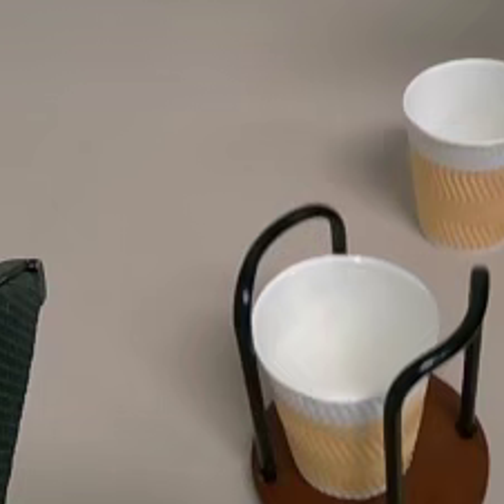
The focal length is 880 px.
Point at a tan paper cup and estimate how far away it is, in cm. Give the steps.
Position in the image: (476, 112)
Endpoints: (476, 59), (476, 248)
Apparent size = 248 - 59 = 189 px
Physical size: about 9.8 cm
Distance = focal length * physical size / apparent size = 880 * 9.8 / 189 = 45.6 cm
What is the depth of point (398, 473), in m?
0.310
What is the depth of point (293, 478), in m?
0.375
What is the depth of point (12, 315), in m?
0.092
